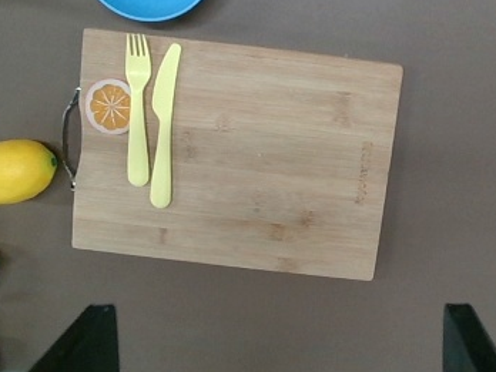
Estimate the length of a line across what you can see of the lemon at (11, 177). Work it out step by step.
True span ≈ 6.4 cm
Edge pixels: (5, 140), (16, 203)
Span in pixels = √((16 - 5)² + (203 - 140)²) = 64 px
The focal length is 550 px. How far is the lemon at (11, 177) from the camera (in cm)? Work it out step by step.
Distance from the camera = focal length × true span / span in pixels = 550 × 6.4 / 64 = 55.0 cm
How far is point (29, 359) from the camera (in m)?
0.621
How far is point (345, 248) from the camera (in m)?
0.595
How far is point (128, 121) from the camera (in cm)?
56.7
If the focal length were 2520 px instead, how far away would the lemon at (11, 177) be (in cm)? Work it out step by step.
Distance from the camera = focal length × true span / span in pixels = 2520 × 6.4 / 64 = 252.0 cm
